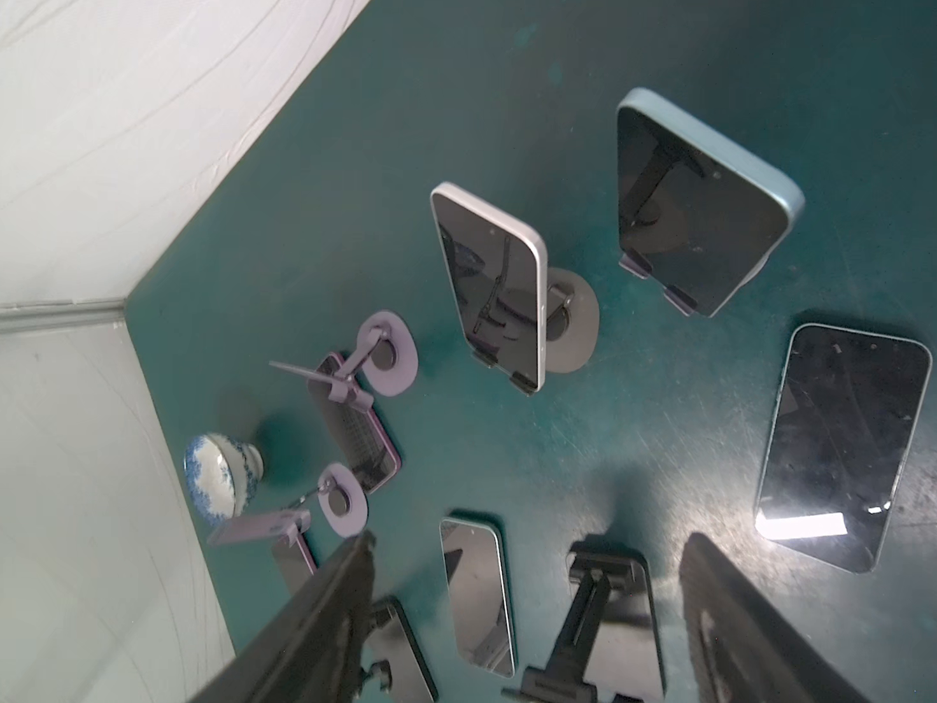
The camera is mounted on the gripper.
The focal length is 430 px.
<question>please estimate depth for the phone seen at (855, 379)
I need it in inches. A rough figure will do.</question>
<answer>11 inches.</answer>
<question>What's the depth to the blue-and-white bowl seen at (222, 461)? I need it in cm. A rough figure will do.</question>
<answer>55 centimetres.</answer>
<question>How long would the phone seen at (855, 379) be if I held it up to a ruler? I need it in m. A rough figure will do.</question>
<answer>0.15 metres.</answer>
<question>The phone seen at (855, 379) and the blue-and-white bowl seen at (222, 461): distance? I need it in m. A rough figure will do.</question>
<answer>0.67 metres.</answer>
